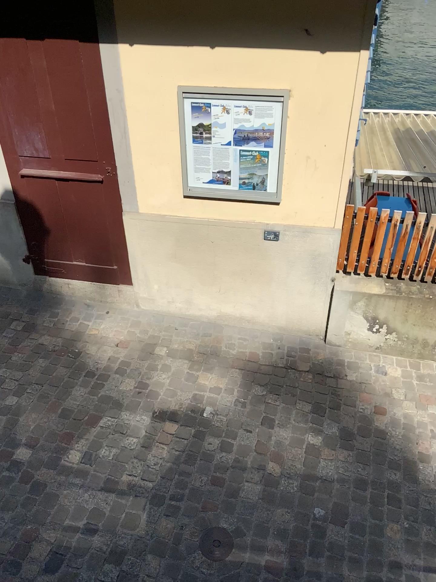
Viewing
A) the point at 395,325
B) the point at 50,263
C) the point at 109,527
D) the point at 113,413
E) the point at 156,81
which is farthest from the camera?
the point at 50,263

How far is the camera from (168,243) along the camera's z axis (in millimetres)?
3777

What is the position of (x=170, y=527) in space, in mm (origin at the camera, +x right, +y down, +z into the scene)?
(-275, 1348, 2738)

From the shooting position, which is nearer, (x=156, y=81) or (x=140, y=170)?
(x=156, y=81)

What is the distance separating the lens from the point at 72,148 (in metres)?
3.47

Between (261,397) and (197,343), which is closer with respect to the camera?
(261,397)

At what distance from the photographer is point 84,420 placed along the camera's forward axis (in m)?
3.31

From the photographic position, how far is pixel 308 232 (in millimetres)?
3488

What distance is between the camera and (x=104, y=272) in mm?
4066

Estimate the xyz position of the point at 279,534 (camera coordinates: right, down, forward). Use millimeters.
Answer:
(341, 1382, 2730)

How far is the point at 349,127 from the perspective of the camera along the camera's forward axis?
3.03 m

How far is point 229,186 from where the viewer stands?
3.41 m

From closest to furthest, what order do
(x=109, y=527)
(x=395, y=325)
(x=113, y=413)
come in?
(x=109, y=527) → (x=113, y=413) → (x=395, y=325)

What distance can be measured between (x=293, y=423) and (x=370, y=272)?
1245 millimetres

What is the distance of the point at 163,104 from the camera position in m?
3.17

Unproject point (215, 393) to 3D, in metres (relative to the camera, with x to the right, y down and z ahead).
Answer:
(-0.02, 0.77, 3.58)

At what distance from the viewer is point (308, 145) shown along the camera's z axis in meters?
3.14

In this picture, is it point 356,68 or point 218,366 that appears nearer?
point 356,68

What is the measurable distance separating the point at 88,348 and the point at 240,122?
2092 mm

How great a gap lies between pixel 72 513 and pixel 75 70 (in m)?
2.73

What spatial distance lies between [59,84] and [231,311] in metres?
2.10

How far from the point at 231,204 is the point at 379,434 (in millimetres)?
1906

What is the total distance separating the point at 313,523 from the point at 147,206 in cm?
239
